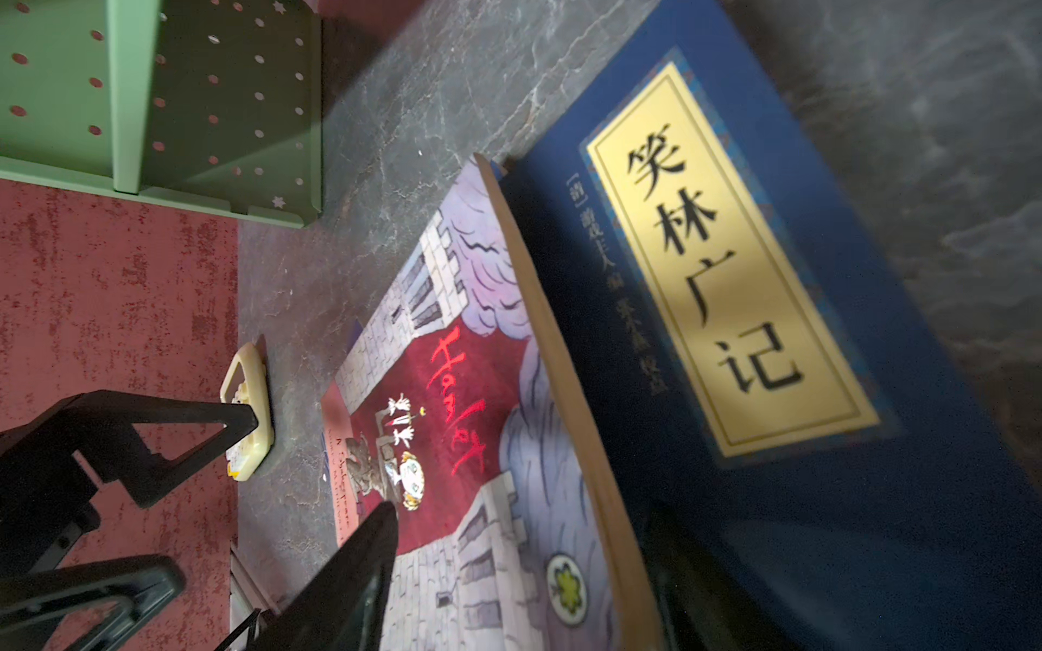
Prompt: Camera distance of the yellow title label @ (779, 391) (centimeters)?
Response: 8.1 centimeters

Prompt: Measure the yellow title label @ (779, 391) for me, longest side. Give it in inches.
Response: 3.6 inches

